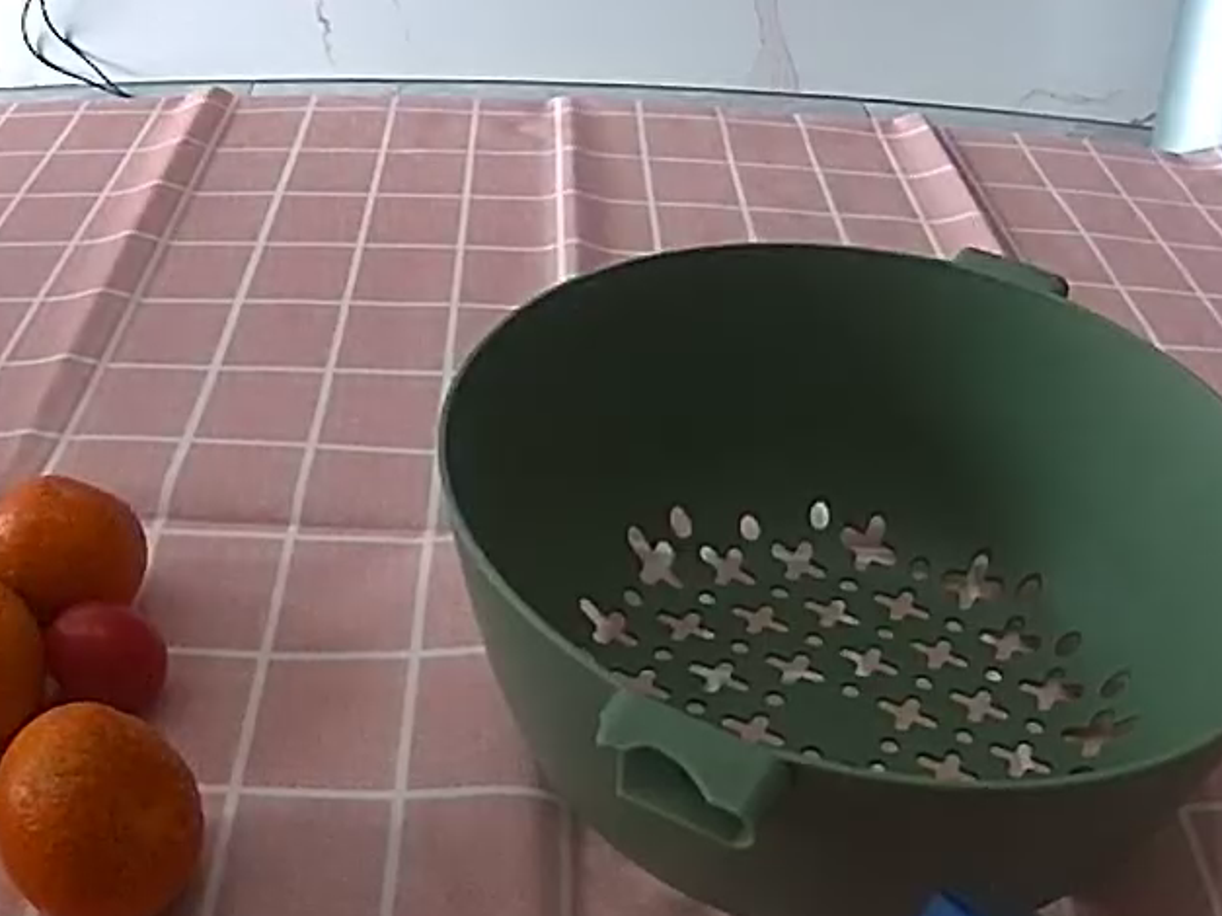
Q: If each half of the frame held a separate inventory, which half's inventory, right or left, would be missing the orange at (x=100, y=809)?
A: Right
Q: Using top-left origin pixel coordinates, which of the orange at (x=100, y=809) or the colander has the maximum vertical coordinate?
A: The orange
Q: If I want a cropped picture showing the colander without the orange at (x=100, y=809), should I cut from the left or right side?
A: Left
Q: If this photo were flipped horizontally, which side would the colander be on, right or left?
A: Left
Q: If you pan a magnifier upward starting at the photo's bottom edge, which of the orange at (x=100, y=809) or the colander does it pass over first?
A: The orange
